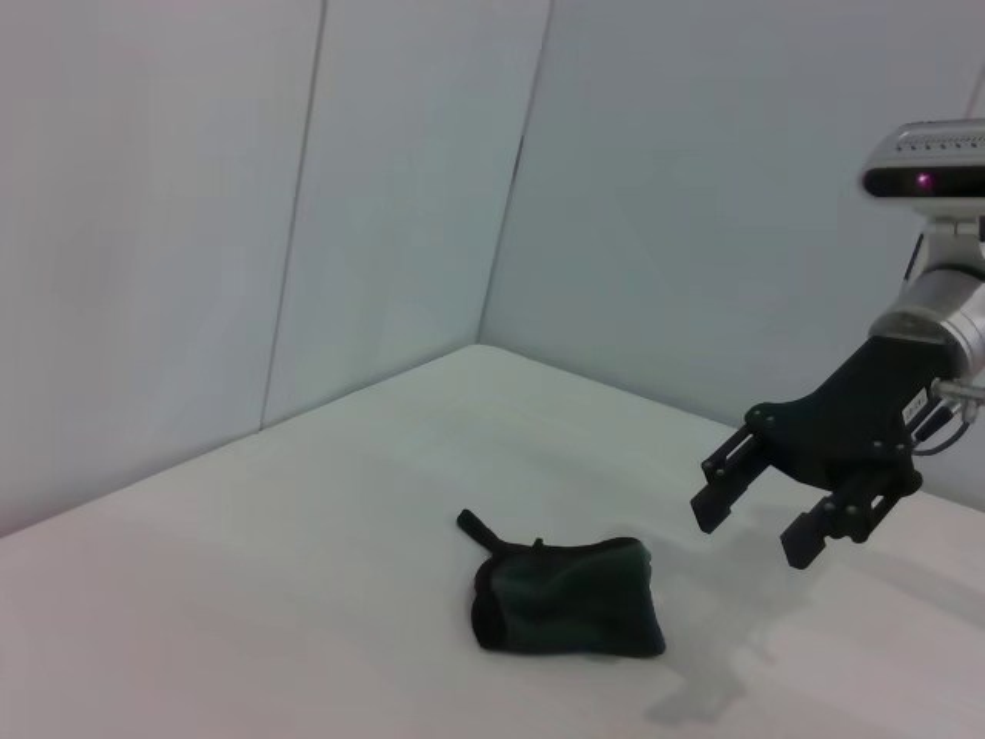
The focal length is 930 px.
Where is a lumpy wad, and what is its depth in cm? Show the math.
Position in the image: (568, 598)
Edge pixels: (474, 582), (650, 586)
Span in pixels = sqrt((650 - 474)^2 + (586 - 582)^2) = 176 px
Real span ≈ 10.2 cm
Depth = focal length * real span / span in pixels = 930 * 10.2 / 176 = 53.9 cm
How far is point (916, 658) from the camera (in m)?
0.601
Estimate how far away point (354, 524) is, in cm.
60.3
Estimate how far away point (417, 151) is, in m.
0.770
